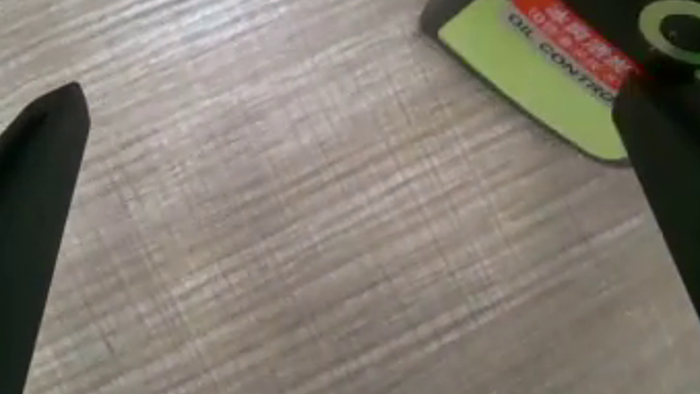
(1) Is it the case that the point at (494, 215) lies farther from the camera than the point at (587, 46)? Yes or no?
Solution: Yes
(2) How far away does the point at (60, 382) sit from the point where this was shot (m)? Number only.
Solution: 0.160
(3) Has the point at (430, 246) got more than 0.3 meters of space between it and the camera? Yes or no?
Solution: No
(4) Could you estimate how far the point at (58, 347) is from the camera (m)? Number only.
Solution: 0.159
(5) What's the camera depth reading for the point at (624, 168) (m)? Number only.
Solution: 0.173
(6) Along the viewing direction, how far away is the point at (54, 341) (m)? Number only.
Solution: 0.159
